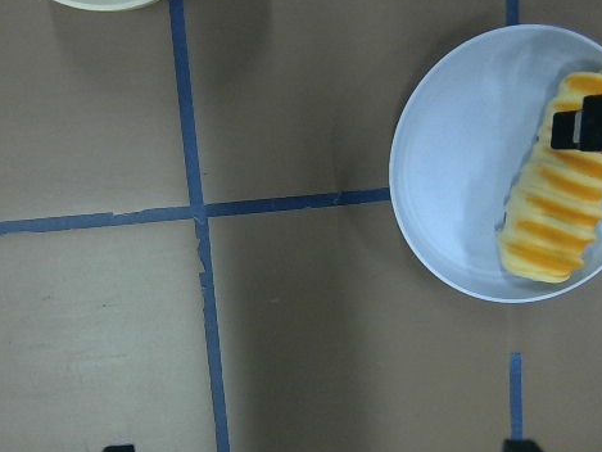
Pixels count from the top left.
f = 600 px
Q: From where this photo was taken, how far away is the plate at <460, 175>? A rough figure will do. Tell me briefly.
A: Seen from the camera, the plate at <460, 175> lies at a depth of 0.46 metres.
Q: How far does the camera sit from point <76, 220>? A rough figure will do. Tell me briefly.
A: From where the picture was taken, point <76, 220> is about 0.43 metres away.
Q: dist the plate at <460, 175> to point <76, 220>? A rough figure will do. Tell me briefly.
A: Point <76, 220> lies at a distance from the plate at <460, 175> of about 0.29 metres.
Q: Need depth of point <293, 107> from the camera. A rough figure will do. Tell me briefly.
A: In this image, the depth of point <293, 107> is roughly 0.44 metres.
